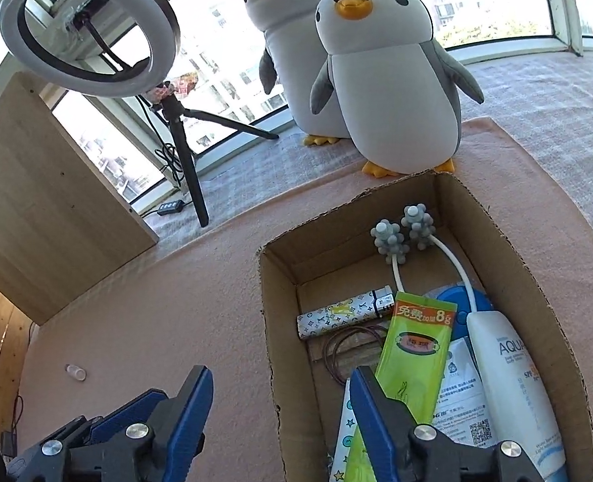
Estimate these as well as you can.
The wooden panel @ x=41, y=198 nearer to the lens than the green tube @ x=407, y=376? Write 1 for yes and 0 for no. 0
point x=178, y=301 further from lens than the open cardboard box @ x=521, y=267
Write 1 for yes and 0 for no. 1
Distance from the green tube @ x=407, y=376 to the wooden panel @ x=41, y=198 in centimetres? approx. 59.2 cm
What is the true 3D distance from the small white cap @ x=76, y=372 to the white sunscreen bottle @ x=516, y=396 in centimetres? approx. 55.1 cm
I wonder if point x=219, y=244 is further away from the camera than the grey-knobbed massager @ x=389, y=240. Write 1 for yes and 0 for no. 1
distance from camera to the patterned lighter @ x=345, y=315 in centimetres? approx. 22.8 cm
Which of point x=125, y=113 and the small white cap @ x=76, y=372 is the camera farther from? point x=125, y=113
